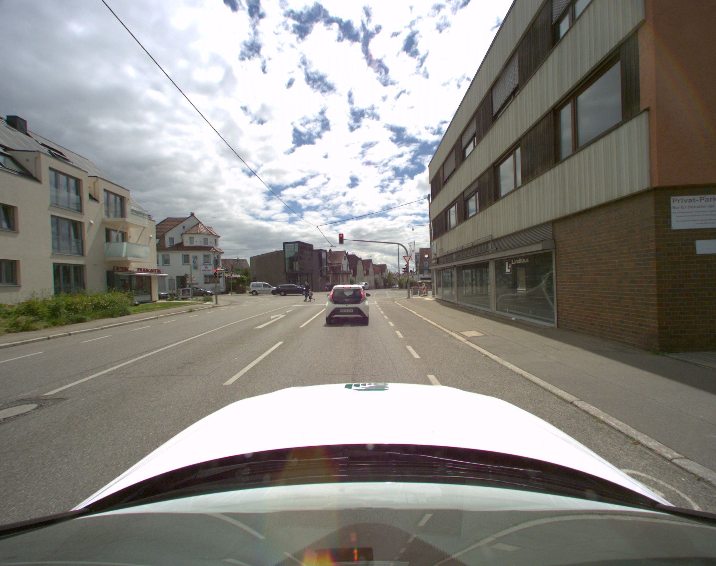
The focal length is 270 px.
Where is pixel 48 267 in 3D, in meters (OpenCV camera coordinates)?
(-17.95, -0.76, 15.28)

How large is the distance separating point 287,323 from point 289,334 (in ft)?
7.64

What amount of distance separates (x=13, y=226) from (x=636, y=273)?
2515 centimetres

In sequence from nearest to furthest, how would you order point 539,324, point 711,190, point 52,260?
point 711,190 < point 539,324 < point 52,260

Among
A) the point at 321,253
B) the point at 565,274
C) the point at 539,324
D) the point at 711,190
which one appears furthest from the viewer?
the point at 321,253

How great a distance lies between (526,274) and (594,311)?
1199 cm

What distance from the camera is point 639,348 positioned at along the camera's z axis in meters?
5.21

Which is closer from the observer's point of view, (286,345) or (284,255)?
(286,345)

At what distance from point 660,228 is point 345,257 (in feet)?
236

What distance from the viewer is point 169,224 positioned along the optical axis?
46440 millimetres

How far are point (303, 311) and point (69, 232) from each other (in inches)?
624

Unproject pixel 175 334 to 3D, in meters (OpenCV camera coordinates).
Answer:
(-6.25, 1.76, 8.95)

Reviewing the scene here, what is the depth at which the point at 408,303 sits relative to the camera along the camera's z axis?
61.7 feet

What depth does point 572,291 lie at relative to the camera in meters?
6.95

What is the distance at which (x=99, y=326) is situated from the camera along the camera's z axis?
1124 centimetres

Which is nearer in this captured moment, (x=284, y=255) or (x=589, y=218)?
(x=589, y=218)

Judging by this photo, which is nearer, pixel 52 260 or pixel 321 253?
pixel 52 260

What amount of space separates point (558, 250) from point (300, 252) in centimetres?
4836

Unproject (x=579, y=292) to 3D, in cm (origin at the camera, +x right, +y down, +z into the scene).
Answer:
(542, 27, 670)

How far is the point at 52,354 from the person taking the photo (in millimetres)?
6729

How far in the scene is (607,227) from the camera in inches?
231

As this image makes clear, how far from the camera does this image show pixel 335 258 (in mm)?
74091

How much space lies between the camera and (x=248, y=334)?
822cm
